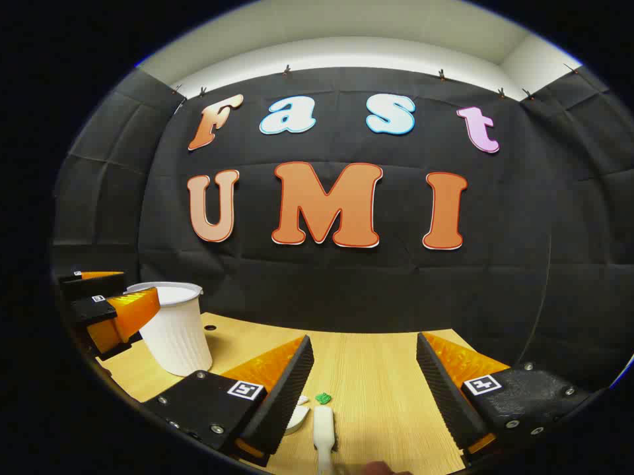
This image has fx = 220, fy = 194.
What's the camera depth reading for pixel [500, 135] in cm? Return JSON. -> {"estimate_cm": 61.5}
Which of these two is further from the camera: pixel [514, 258], pixel [335, 369]? Return JSON. -> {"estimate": "pixel [514, 258]"}
From where this photo was taken, how far away is pixel [227, 263] in cm? Return JSON. -> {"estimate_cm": 82.9}
Tell me the distance from the viewpoint to pixel [216, 297]. Give it in cm. Return JSON. -> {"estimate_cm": 85.3}
What depth would a depth sensor at the camera report for pixel [351, 355] in cm? Return JSON. -> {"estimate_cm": 58.7}
